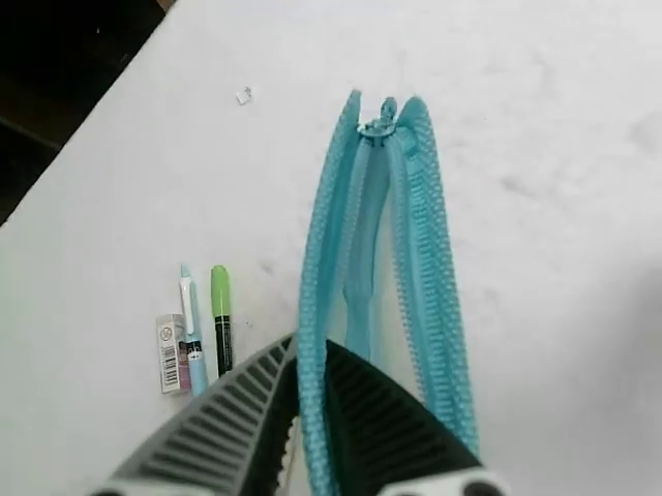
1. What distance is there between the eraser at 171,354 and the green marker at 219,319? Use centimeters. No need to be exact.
5
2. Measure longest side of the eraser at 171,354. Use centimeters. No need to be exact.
6
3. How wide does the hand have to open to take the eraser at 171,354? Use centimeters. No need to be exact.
2
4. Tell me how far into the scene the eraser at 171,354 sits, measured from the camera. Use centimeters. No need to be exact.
35
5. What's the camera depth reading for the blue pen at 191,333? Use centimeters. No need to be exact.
36
